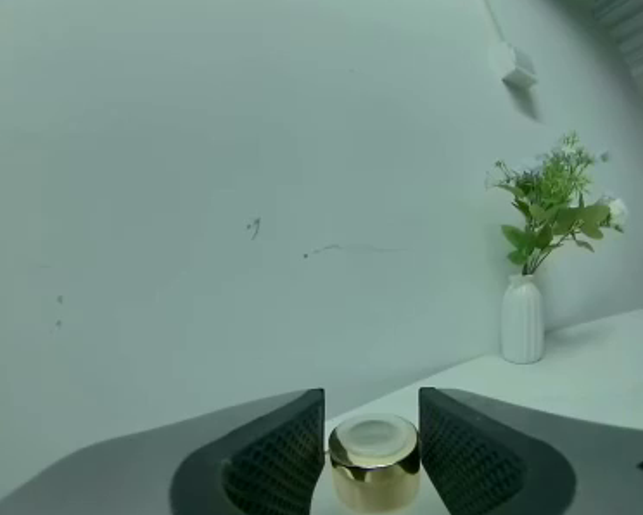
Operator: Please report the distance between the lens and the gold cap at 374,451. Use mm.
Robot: Around 81 millimetres.
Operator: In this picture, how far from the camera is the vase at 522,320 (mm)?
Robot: Around 293 millimetres.
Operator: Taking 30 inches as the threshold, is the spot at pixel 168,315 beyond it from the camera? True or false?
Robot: False.
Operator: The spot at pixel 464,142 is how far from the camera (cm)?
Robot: Around 38.0 centimetres.
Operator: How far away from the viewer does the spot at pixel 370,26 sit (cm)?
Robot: Around 36.6 centimetres.
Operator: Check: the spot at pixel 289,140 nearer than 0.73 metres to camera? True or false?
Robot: True.
